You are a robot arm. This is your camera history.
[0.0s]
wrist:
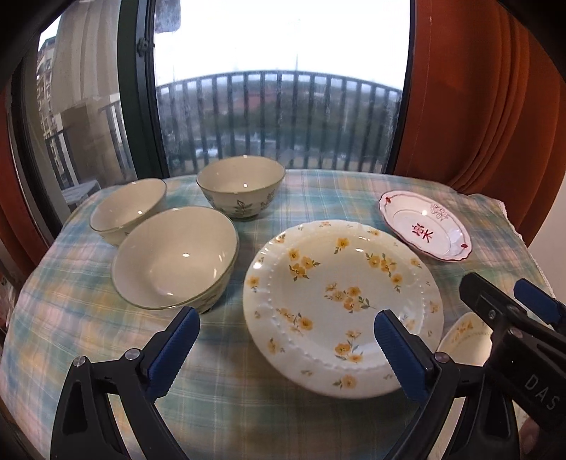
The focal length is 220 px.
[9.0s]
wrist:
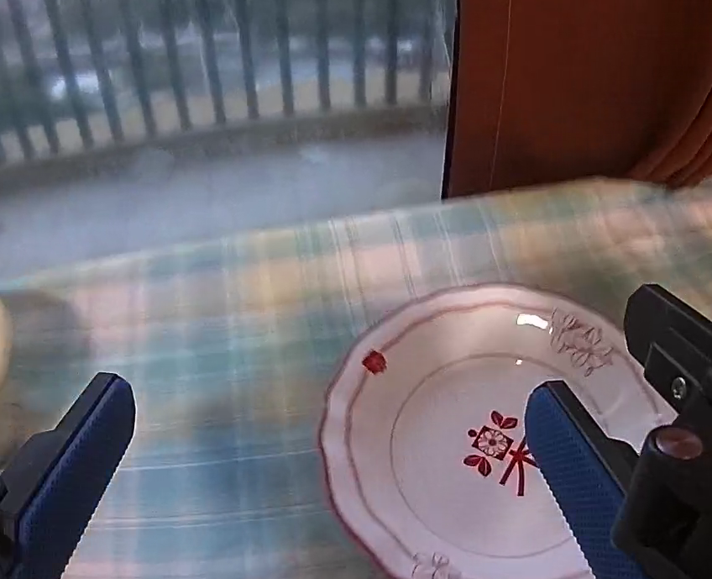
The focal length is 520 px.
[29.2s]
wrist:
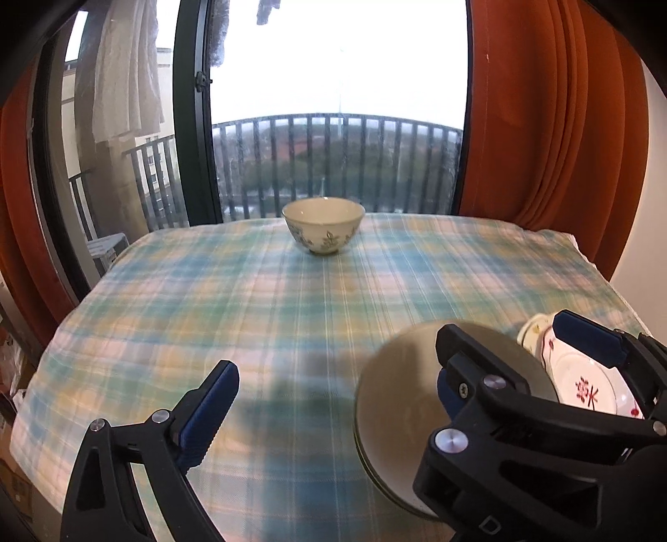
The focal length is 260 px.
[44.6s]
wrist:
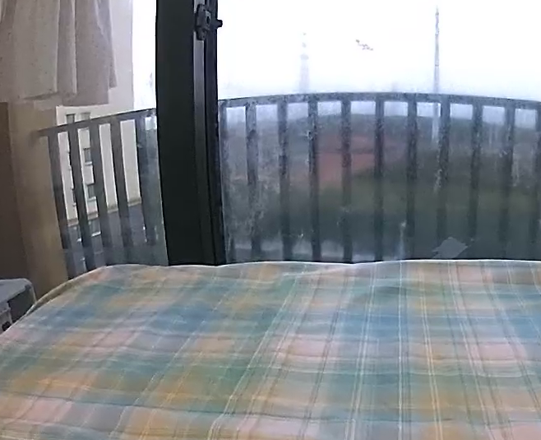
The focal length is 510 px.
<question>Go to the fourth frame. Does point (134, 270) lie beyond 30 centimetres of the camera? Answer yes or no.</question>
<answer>yes</answer>
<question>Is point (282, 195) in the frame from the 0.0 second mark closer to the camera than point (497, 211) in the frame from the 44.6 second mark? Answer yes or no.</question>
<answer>yes</answer>
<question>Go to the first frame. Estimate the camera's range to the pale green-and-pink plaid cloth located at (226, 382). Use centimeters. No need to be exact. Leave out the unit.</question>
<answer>16</answer>
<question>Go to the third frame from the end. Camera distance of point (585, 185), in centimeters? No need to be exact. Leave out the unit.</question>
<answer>37</answer>
